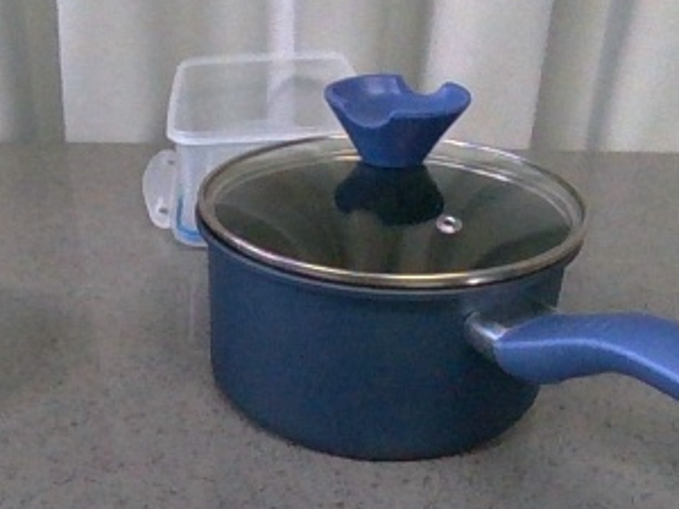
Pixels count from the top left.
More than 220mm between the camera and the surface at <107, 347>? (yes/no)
Yes.
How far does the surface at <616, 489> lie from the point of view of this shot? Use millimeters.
The surface at <616, 489> sits about 375mm away.
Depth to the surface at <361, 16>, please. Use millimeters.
Around 742mm.
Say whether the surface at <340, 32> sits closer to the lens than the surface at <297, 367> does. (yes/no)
No.
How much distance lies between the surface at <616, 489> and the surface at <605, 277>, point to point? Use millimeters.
Straight line: 215mm.
